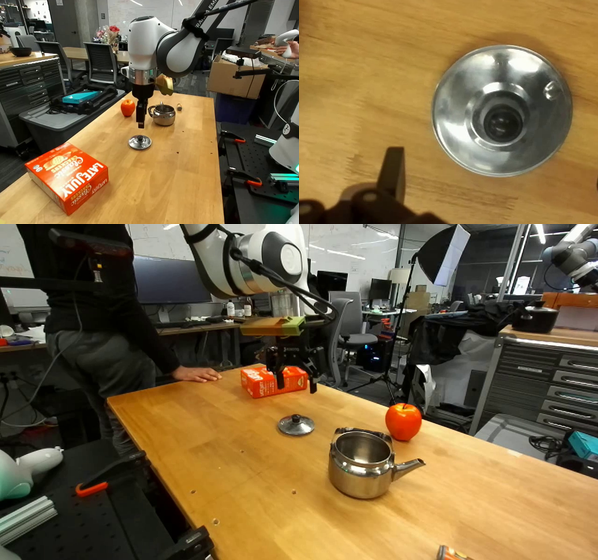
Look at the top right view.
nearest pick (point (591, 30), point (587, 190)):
Point (591, 30).
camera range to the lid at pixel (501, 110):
24.7 cm.
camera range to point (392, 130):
27.6 cm.
